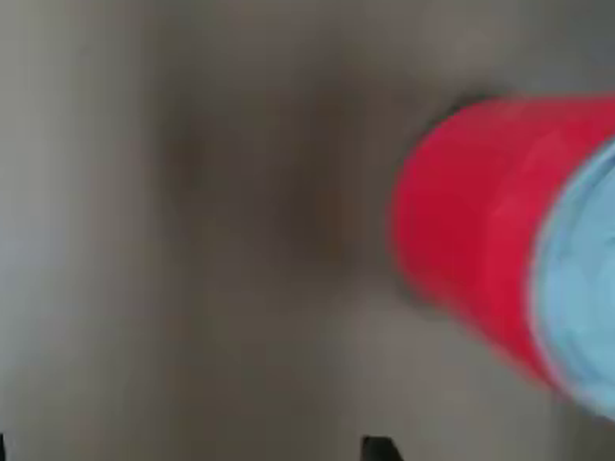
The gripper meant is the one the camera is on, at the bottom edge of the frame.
**Question:** Find the offset of the trash can at (554,263) from the fingertip point, expressed in the gripper frame.
**Answer:** 173 millimetres right, 25 millimetres up and 151 millimetres forward to get there.

